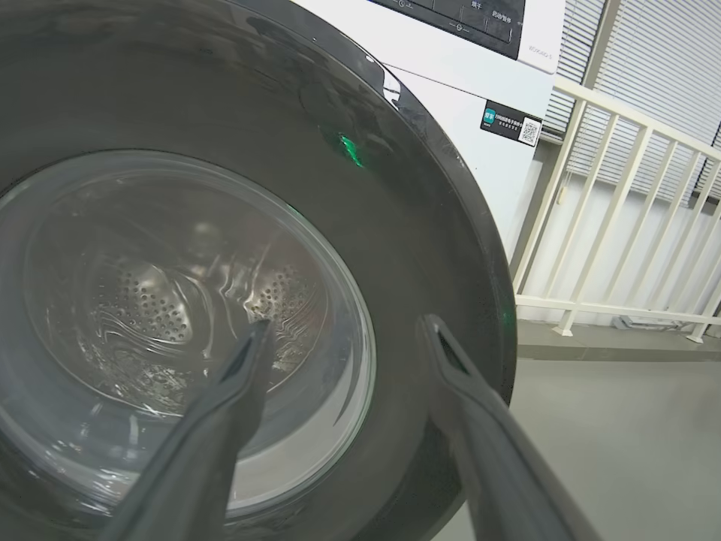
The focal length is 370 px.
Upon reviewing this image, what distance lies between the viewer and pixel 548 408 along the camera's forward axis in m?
1.18

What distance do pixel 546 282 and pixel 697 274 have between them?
92.9 cm

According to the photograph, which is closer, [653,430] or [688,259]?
[653,430]

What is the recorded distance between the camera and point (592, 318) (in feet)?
5.39

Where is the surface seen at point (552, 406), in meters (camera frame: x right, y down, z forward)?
(0.627, 0.443, 1.190)

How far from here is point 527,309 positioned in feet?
5.07

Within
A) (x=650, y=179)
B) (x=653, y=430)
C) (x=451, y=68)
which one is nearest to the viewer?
(x=451, y=68)

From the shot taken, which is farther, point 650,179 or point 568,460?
point 650,179

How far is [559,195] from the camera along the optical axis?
4.409 feet

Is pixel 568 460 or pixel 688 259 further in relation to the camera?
pixel 688 259

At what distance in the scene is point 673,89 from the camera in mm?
1401

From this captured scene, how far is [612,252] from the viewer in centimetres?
150.7

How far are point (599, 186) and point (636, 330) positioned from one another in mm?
829

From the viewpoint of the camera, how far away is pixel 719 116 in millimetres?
1511

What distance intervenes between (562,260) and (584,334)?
0.44m

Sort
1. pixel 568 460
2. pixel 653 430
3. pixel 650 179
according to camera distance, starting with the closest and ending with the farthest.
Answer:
pixel 568 460 < pixel 653 430 < pixel 650 179

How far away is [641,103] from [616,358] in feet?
3.45

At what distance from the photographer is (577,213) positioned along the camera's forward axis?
53.04 inches

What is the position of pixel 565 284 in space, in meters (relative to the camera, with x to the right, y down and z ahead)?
(0.839, 0.058, 1.488)

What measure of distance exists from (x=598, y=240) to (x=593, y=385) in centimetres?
55.6

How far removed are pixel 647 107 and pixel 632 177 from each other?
30.8 cm

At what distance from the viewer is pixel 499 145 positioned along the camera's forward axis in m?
0.32

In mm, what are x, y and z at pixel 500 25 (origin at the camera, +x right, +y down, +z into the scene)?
(116, -203, 290)
